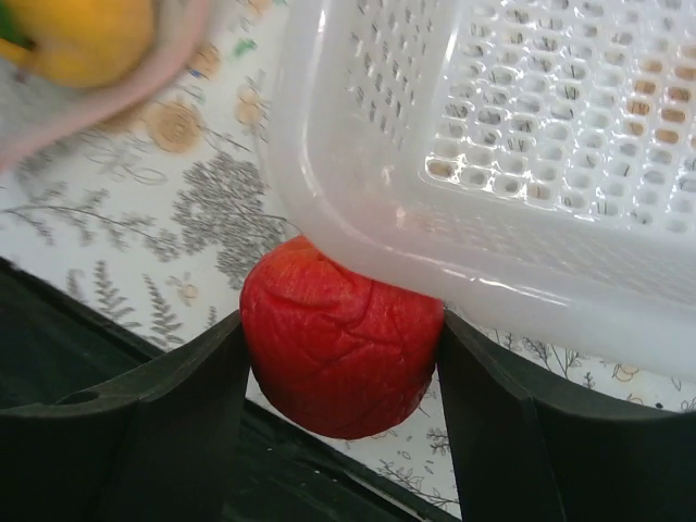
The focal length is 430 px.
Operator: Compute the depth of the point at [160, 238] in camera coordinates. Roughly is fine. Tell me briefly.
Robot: About 24 cm from the camera.
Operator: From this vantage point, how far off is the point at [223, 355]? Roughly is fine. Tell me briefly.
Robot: 11 cm, roughly.
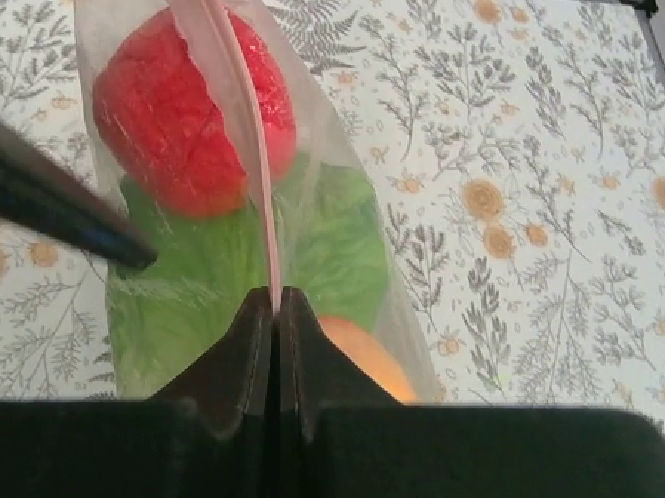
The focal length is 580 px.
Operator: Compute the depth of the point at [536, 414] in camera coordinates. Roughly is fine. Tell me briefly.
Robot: About 4 cm from the camera.
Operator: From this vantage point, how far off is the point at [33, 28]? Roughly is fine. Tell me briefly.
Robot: 46 cm, roughly.
